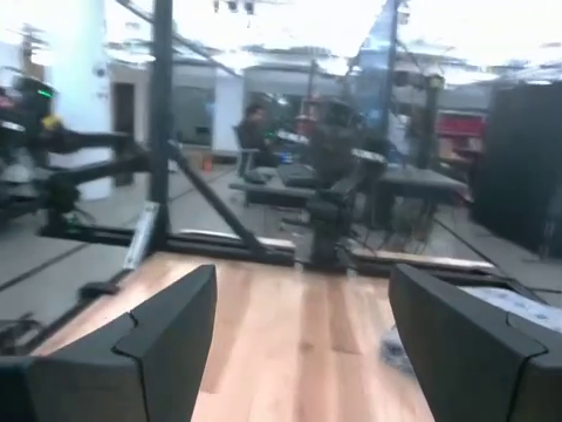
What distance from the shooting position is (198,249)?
798mm

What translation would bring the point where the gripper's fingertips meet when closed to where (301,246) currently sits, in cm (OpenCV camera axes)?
(3.7, 5.7, 71.0)

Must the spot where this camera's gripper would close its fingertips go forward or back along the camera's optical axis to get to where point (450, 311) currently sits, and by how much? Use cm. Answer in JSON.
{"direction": "back", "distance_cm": 3.2}

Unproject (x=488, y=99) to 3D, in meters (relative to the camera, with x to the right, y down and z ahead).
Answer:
(1.874, -1.010, 3.488)

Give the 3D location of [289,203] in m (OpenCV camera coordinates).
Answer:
(0.027, -0.025, 1.250)

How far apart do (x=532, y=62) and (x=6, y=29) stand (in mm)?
4706

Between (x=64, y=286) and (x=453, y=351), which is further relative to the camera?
(x=64, y=286)

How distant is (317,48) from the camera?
3.54m

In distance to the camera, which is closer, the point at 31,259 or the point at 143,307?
the point at 143,307

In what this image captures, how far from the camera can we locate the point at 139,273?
69.1 centimetres

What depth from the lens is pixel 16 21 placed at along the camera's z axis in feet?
11.02

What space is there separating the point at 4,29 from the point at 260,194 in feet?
11.72

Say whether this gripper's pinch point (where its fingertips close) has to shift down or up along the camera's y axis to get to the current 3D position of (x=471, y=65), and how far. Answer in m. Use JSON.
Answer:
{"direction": "up", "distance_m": 1.313}

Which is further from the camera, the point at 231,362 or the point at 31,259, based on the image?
the point at 31,259

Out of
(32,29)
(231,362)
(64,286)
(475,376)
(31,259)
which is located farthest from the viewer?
(32,29)

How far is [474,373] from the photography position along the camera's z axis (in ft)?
0.23

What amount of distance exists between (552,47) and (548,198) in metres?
1.28

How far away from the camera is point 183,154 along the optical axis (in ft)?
2.53

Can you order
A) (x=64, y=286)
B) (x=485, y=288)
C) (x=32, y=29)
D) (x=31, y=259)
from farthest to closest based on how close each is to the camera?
(x=32, y=29), (x=31, y=259), (x=64, y=286), (x=485, y=288)

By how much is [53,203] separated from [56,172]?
0.235 ft

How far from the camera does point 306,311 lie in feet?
1.98

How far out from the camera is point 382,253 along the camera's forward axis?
2.774ft

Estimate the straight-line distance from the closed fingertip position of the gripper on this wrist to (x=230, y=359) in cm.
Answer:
40.2

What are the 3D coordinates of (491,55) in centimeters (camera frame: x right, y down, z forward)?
(183.8, -136.0, 338.0)

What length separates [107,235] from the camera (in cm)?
82.7

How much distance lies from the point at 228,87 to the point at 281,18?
80.3 cm

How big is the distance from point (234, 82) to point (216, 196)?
2.95 meters
